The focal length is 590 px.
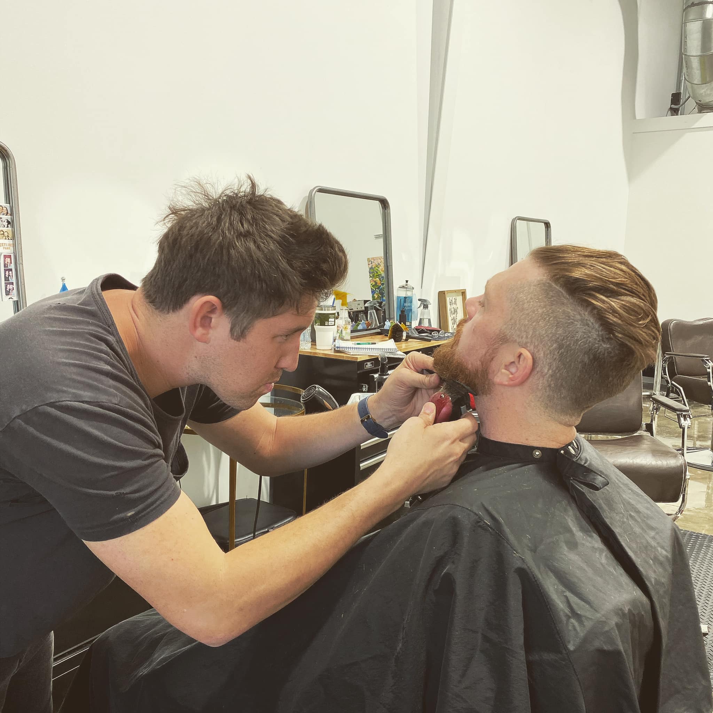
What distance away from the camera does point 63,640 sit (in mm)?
2156

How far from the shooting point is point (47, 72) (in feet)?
7.01

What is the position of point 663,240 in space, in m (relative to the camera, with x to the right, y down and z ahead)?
(3.55, -1.35, 6.88)

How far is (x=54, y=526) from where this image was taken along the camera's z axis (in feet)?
3.32

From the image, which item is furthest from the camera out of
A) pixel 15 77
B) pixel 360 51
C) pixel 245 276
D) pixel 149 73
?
pixel 360 51

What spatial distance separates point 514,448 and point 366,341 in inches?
83.8

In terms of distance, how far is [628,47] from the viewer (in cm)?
673

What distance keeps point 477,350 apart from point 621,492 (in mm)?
440

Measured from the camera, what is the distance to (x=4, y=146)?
6.66ft

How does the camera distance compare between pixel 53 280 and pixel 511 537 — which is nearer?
pixel 511 537

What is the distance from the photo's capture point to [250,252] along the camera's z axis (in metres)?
1.02

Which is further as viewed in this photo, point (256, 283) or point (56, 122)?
point (56, 122)

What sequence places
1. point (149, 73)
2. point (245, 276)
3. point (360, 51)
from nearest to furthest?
point (245, 276)
point (149, 73)
point (360, 51)

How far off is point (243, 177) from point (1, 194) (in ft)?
3.63

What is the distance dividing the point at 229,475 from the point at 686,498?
86.5 inches

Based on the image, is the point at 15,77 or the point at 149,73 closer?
the point at 15,77

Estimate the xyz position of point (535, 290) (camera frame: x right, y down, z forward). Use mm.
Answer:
(364, -133, 1209)

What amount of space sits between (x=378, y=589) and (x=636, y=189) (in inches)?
286

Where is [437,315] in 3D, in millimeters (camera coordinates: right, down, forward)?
(607, -311, 4484)

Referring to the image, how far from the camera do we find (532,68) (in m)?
5.20

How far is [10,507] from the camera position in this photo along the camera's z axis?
0.98 meters

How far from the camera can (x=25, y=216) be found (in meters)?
2.15

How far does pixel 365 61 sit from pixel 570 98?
320 cm
